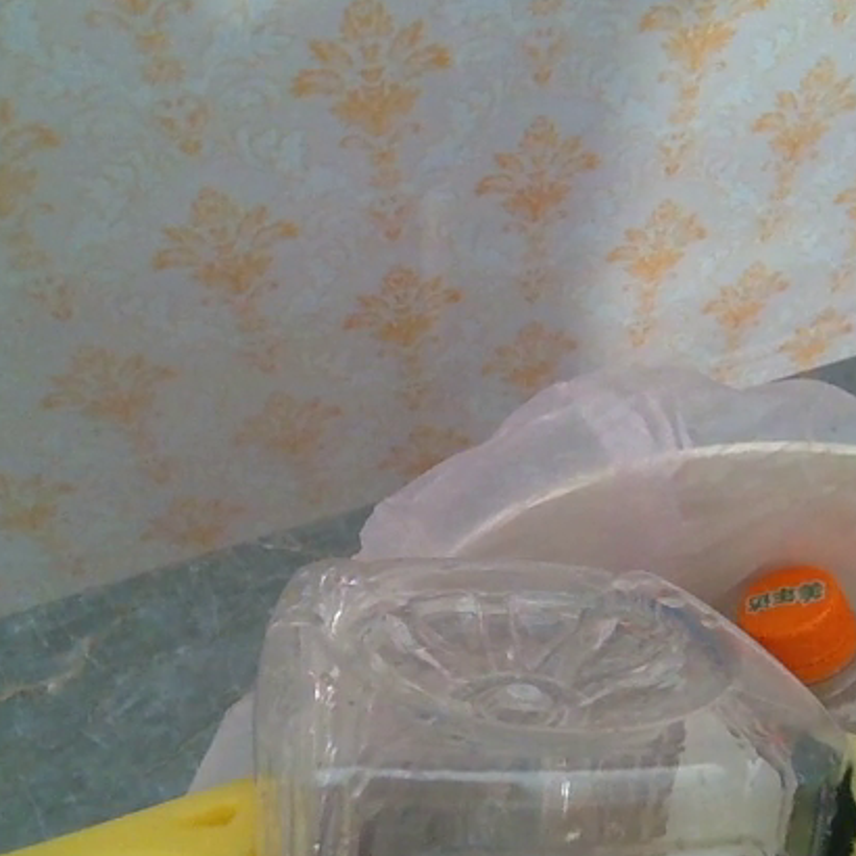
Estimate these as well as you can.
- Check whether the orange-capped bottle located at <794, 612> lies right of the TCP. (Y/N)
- Y
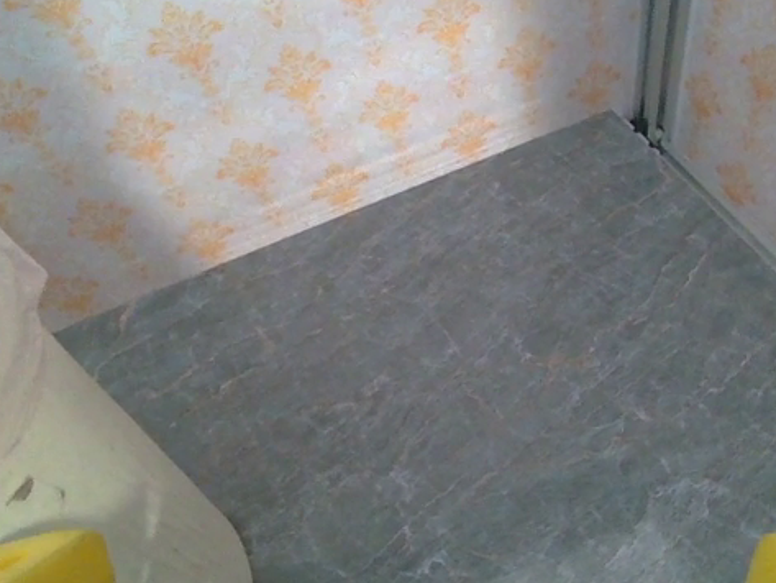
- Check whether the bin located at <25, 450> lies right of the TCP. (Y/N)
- N
